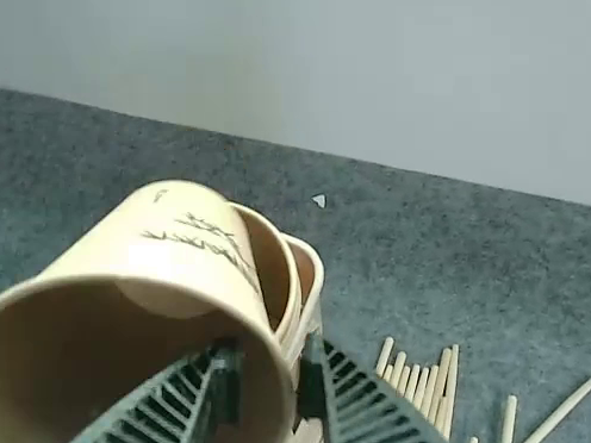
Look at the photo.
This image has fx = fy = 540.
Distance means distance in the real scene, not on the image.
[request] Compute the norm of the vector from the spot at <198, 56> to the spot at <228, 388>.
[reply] Around 369 mm.
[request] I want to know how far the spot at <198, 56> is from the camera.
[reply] Around 438 mm.
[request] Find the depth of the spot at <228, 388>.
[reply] Around 117 mm.
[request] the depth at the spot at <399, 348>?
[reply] Around 361 mm.
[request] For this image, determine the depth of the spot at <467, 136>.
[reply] Around 424 mm.
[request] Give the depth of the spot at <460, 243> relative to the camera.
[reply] Around 407 mm.
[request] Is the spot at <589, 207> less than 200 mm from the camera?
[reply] Nope.
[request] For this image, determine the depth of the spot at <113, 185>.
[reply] Around 463 mm.
